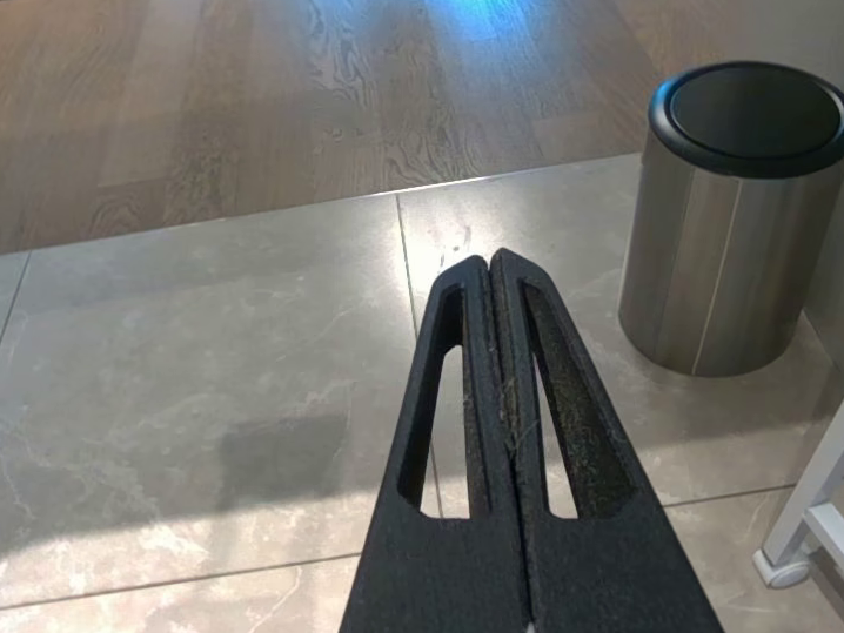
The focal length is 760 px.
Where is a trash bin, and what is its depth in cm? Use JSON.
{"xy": [752, 134], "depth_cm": 73.3}
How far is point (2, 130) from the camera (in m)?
1.41
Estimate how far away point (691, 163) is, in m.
0.72
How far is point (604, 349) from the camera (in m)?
0.92
